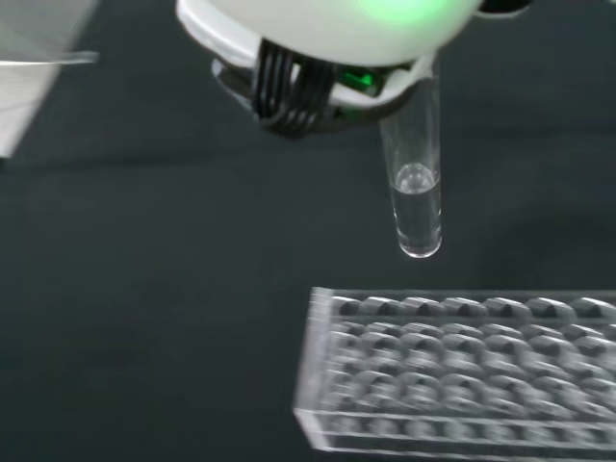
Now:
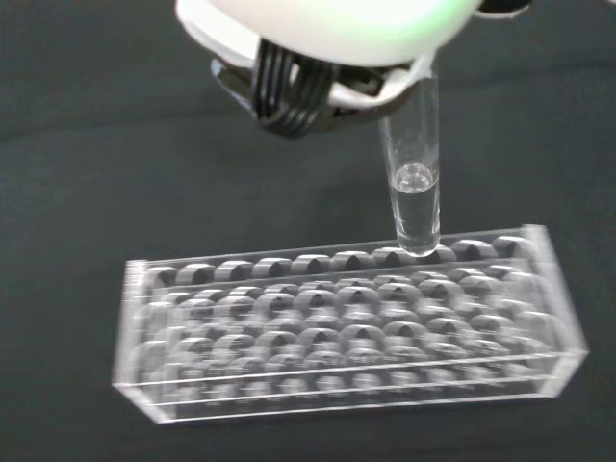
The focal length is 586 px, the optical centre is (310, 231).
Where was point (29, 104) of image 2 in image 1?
[208, 127]
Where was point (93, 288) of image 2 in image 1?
[268, 309]
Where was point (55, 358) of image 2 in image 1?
[232, 374]
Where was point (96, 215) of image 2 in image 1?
[270, 237]
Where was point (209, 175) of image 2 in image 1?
[379, 206]
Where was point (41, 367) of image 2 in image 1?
[220, 381]
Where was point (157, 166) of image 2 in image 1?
[328, 194]
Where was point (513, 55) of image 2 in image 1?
out of view
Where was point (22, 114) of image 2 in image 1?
[202, 136]
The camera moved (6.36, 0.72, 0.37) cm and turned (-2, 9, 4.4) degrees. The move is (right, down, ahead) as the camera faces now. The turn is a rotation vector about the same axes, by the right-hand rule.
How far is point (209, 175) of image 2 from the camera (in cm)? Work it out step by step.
In image 1: (379, 206)
Lens distortion: small
With the camera's turn undone = (379, 206) rotated by (2, -9, -4.4) degrees = (284, 184)
Shift in x = 284 - 209 = 75 px
Pixels from centre = 284 - 310 = -26 px
Depth = (focal length * move right - pixels from centre * move ahead) / shift = (586 * 6.36 - (-26) * 0.37) / 75 = (3726.96 - (-9.62)) / 75 = 3736.58 / 75 = 49.8 cm
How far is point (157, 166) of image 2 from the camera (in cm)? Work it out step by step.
In image 1: (328, 194)
Lens distortion: small
With the camera's turn undone = (328, 194) rotated by (2, -9, -4.4) degrees = (232, 175)
Shift in x = 232 - 157 = 75 px
Pixels from centre = 232 - 310 = -78 px
Depth = (focal length * move right - pixels from centre * move ahead) / shift = (586 * 6.36 - (-78) * 0.37) / 75 = (3726.96 - (-28.86)) / 75 = 3755.82 / 75 = 50.1 cm
